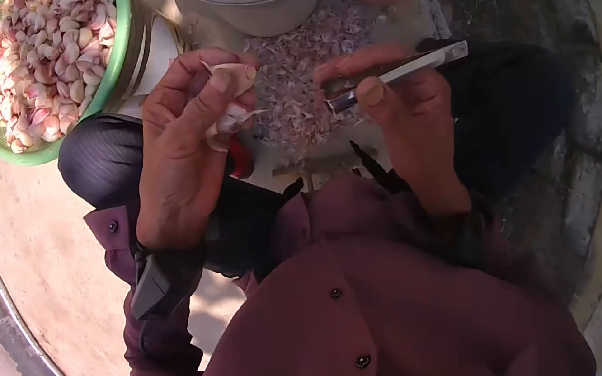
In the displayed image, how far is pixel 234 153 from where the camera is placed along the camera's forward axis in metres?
0.619

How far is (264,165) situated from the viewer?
712 millimetres

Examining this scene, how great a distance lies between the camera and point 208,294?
0.835 m

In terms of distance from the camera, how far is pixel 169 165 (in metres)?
0.163

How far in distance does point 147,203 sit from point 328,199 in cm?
23.3

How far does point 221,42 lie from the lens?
619 millimetres

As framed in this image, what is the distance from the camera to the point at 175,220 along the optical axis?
191 mm

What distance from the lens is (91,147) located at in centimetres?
22.4

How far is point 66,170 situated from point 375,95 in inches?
12.08

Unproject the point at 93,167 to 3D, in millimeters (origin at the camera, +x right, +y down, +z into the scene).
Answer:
(-208, -17, 224)

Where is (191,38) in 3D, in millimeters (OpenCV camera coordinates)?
(-270, -385, 600)

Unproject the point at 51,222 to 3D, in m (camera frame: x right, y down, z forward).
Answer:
(-0.987, 0.171, 0.776)

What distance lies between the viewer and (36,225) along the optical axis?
77.6 cm

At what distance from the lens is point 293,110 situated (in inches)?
25.28
